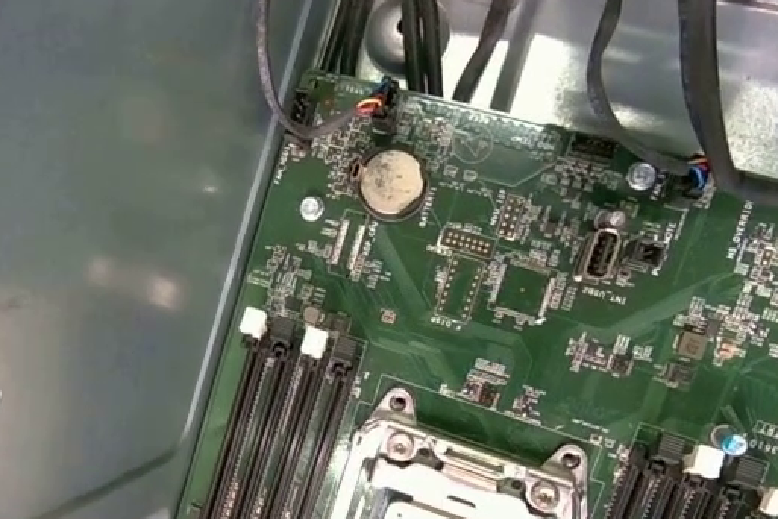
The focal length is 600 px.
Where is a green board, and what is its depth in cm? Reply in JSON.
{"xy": [523, 358], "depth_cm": 18.7}
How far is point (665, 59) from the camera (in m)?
0.187
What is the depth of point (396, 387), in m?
0.196
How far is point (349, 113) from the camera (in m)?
0.176
